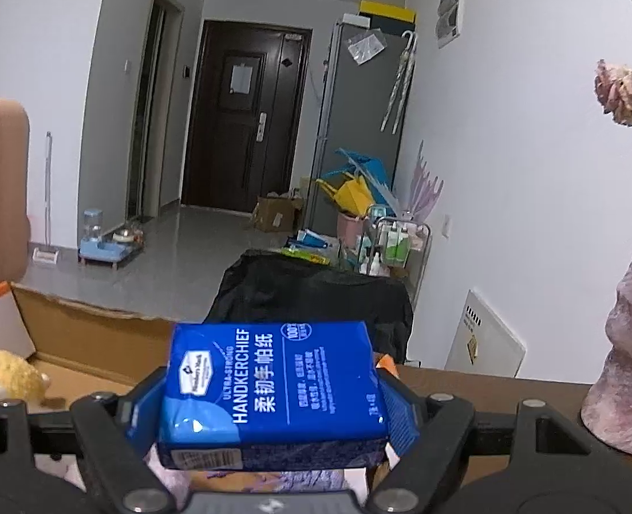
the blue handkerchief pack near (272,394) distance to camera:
11.9 centimeters
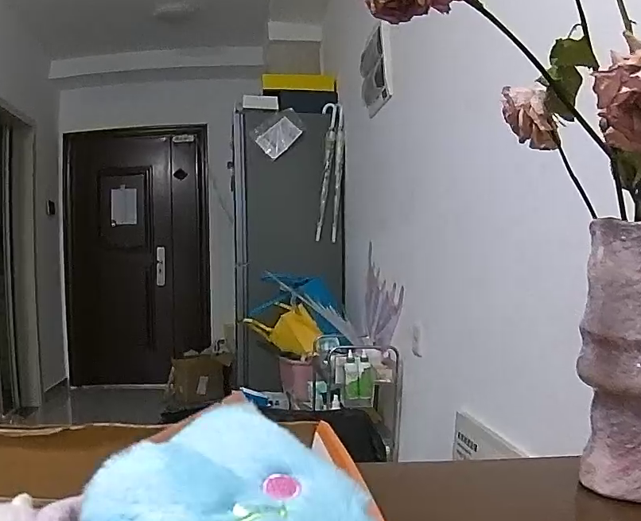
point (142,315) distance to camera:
458.8 centimeters
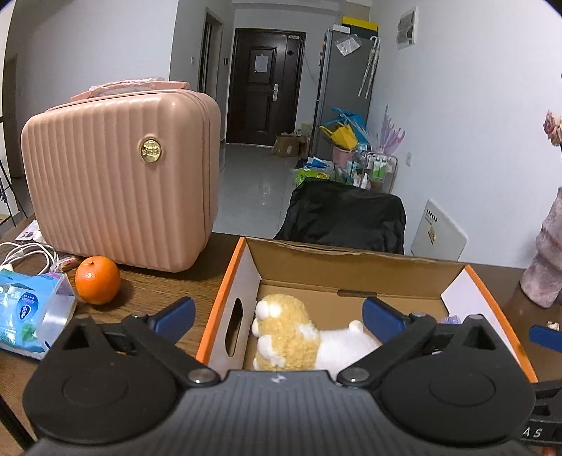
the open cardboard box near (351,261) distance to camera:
32.2 centimeters
